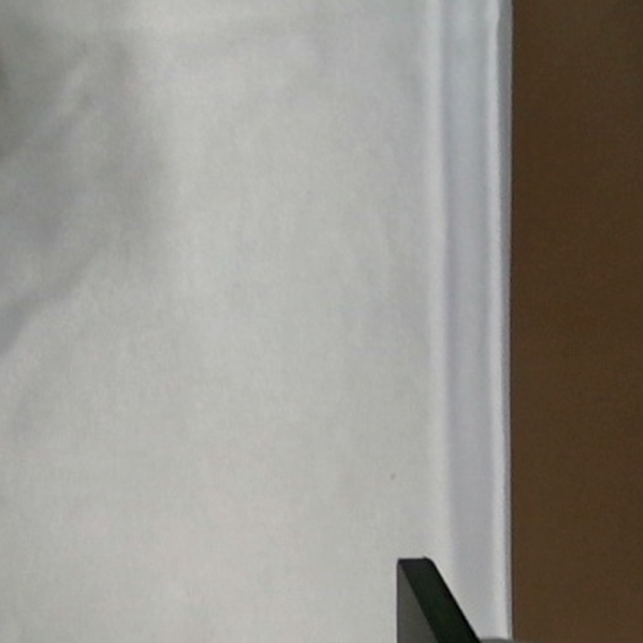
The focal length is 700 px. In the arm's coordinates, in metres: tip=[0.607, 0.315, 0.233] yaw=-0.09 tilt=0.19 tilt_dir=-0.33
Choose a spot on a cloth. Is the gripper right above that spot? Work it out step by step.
Cloth: at (182, 381)
Going straight down, the gripper lands at: (138, 358)
Gap right in the image ≈ 0.025 m
Gap up in the image ≈ -0.015 m
Image right, in the arm's axes = (cos(yaw), sin(yaw)) = (cos(-0.09), sin(-0.09)) = (0.996, -0.090)
Image up, in the arm's axes = (-sin(yaw), cos(yaw)) = (0.090, 0.996)
Move = gap right × image right + gap up × image up = 0.025 × (0.996, -0.090) + (-0.015) × (0.090, 0.996) = (0.024, -0.017) m
Target = tip + move = (0.607, 0.315) + (0.024, -0.017) = (0.631, 0.298) m
Length of the move = √(0.024² + (-0.017)²) = 0.029 m
Lined up (within 0.02 m)? 0.029 ≥ 0.02, so no
